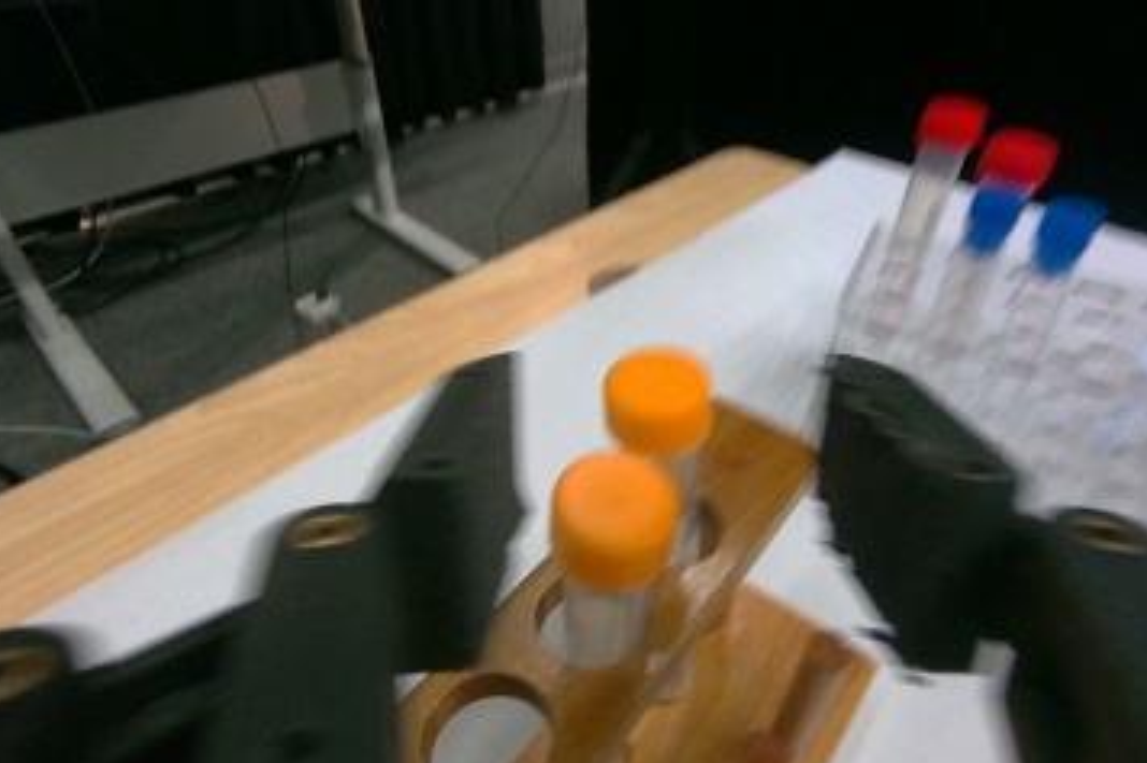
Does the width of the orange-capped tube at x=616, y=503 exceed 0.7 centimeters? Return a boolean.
True
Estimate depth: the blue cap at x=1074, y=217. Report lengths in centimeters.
21 centimeters
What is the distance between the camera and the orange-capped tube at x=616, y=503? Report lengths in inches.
4 inches
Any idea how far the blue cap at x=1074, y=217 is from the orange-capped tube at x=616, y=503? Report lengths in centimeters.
19 centimeters
